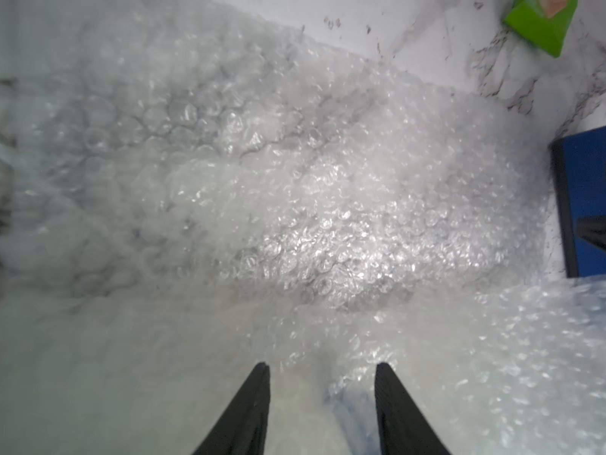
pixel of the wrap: (302, 196)
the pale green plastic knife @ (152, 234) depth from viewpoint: Can't see any pale green plastic knife
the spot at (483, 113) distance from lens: 16.9 centimeters
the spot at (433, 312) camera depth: 15.3 centimeters
